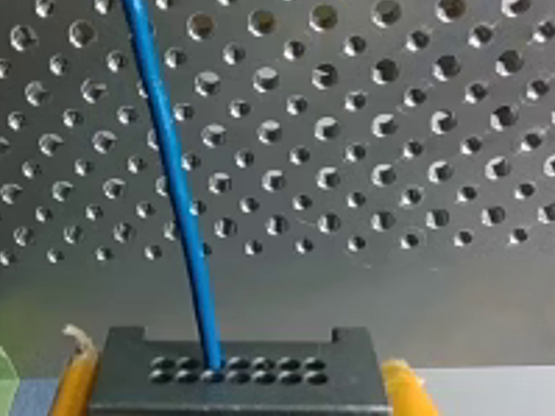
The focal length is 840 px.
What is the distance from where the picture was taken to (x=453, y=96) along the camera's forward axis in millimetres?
294

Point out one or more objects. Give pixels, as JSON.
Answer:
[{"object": "dark connector block", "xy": [235, 386]}, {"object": "cable", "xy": [160, 113]}]

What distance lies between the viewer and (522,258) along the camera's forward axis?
13.05 inches

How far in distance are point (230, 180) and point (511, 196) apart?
104mm

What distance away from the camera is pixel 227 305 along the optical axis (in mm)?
347

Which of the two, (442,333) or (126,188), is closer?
(126,188)

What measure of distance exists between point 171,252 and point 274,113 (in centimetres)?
7.4

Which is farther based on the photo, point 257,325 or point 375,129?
point 257,325

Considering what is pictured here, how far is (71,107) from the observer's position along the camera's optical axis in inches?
11.71

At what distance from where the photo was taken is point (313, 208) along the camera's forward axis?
32.0 centimetres

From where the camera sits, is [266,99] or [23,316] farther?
[23,316]

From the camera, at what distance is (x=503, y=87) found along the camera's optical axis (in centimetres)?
29.3

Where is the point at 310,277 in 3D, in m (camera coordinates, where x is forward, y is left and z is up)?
(0.339, -0.014, -0.028)

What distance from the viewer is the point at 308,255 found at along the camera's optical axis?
0.332 m

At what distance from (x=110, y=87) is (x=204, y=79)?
0.109 feet

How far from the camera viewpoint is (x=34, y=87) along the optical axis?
297 millimetres

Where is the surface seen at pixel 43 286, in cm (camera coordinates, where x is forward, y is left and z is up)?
(34.2, 9.7, -3.2)

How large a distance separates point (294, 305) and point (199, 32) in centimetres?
12.2
